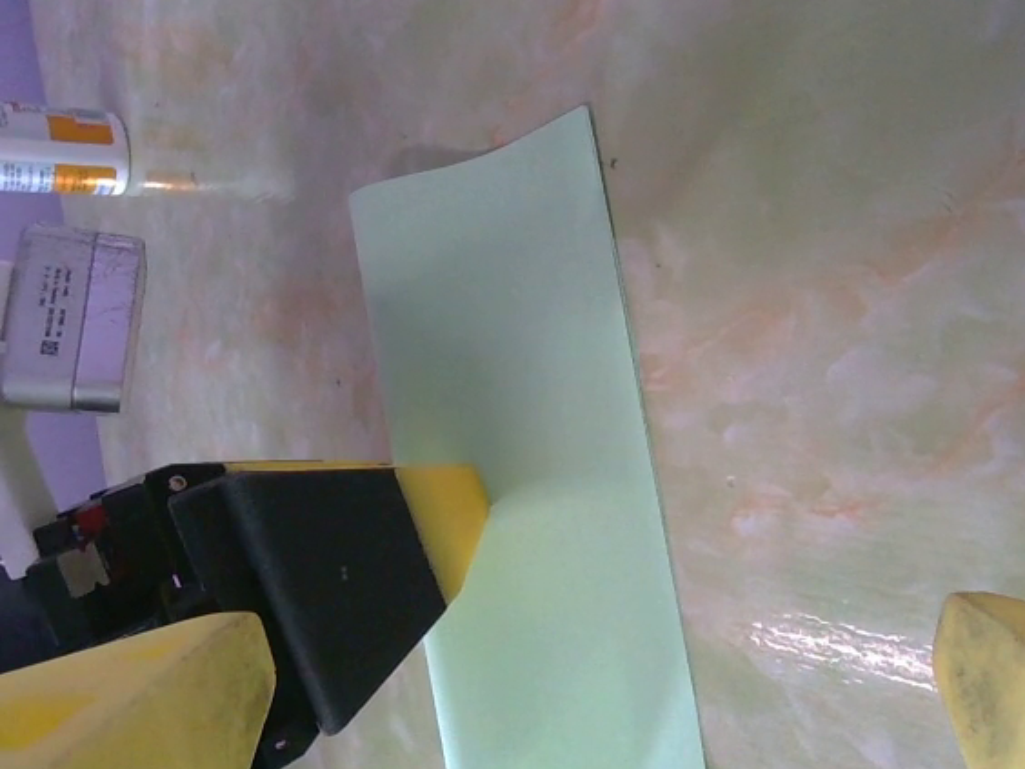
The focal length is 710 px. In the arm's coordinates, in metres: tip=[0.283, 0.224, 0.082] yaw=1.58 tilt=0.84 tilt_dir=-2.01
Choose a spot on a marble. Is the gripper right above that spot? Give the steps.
Marble: at (782, 431)
Spot straight below the gripper: (841, 510)
Gap right in the picture ≈ -0.013 m
Gap up in the picture ≈ 0.014 m
Picture right, in the arm's axes = (cos(yaw), sin(yaw)) = (cos(1.58), sin(1.58)) = (-0.009, 1.000)
Picture up, in the arm's axes = (-sin(yaw), cos(yaw)) = (-1.000, -0.009)
Move = gap right × picture right + gap up × picture up = -0.013 × (-0.009, 1.000) + 0.014 × (-1.000, -0.009) = (-0.014, -0.013) m
New position = tip + move = (0.283, 0.224) + (-0.014, -0.013) = (0.269, 0.211) m
Distance to move = √((-0.014)² + (-0.013)²) = 0.019 m
Lined up (within 0.02 m)? 0.019 < 0.02, so yes
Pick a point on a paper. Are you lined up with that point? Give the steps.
Paper: at (527, 377)
Spot straight below the gripper: (841, 510)
Gap right in the picture ≈ -0.092 m
Gap up in the picture ≈ 0.020 m
Picture right, in the arm's axes = (cos(yaw), sin(yaw)) = (cos(1.58), sin(1.58)) = (-0.009, 1.000)
Picture up, in the arm's axes = (-sin(yaw), cos(yaw)) = (-1.000, -0.009)
Move = gap right × picture right + gap up × picture up = -0.092 × (-0.009, 1.000) + 0.020 × (-1.000, -0.009) = (-0.019, -0.092) m
New position = tip + move = (0.283, 0.224) + (-0.019, -0.092) = (0.264, 0.132) m
Distance to move = √((-0.019)² + (-0.092)²) = 0.094 m
Lined up (within 0.02 m)? 0.094 ≥ 0.02, so no
